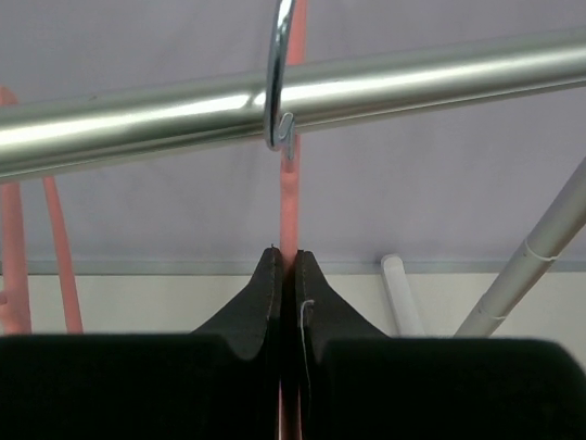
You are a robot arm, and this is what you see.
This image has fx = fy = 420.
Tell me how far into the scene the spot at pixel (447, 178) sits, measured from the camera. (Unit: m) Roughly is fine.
0.50
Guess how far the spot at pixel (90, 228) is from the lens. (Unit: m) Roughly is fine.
0.58
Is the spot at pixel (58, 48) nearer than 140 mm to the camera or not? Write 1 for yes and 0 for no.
0
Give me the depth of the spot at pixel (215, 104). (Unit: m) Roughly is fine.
0.12
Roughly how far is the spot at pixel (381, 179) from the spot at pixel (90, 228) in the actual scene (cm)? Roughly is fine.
40
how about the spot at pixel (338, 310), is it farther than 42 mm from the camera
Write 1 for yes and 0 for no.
1
